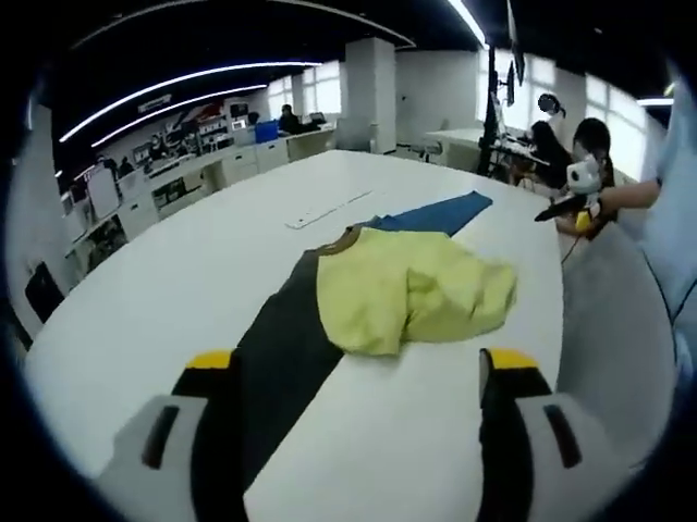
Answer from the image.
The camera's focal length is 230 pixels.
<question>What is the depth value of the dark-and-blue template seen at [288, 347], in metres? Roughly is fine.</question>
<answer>About 0.27 metres</answer>
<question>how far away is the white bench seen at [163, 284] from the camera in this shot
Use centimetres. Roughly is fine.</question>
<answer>About 37 centimetres</answer>
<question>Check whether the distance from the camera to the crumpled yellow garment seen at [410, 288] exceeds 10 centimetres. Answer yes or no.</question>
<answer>Yes</answer>
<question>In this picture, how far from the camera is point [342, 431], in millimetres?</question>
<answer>About 185 millimetres</answer>
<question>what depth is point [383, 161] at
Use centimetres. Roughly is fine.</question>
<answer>About 97 centimetres</answer>
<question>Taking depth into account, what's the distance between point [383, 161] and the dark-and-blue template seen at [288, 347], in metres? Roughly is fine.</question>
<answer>About 0.91 metres</answer>
